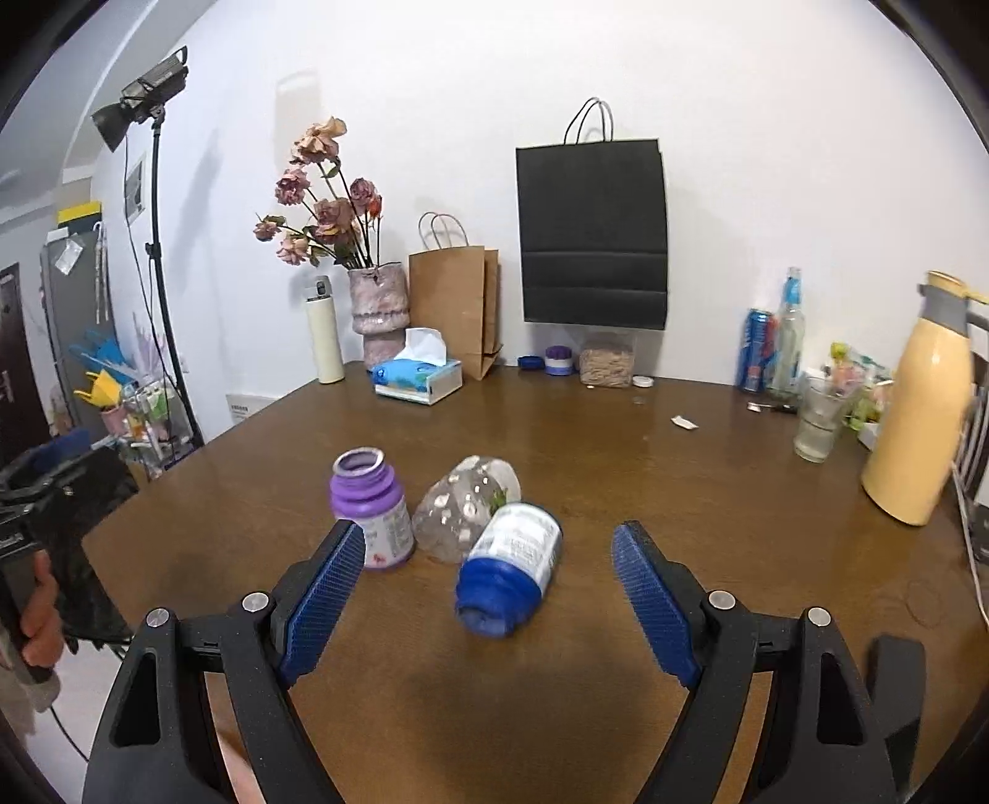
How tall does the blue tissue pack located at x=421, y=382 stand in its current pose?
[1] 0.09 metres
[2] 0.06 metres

[2] 0.06 metres

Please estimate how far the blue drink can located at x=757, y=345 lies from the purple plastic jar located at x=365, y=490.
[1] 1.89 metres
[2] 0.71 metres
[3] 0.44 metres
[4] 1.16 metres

[2] 0.71 metres

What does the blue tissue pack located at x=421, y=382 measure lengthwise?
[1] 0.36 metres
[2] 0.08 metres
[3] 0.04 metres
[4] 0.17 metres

[4] 0.17 metres

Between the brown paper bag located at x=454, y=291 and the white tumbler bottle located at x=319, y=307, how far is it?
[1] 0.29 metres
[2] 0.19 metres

[1] 0.29 metres

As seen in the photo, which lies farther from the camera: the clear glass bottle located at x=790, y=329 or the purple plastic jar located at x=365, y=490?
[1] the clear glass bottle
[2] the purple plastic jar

[1] the clear glass bottle

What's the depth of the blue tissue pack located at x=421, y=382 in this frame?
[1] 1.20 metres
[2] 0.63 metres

[2] 0.63 metres

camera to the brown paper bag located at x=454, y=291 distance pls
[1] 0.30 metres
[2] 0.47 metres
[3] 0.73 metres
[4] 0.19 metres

[3] 0.73 metres

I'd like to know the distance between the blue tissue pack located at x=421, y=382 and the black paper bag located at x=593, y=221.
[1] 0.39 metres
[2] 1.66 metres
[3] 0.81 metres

[1] 0.39 metres

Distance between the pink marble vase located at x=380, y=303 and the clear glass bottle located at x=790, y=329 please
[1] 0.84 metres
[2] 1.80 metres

[1] 0.84 metres

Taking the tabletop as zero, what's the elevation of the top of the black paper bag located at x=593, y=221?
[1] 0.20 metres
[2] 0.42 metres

[2] 0.42 metres

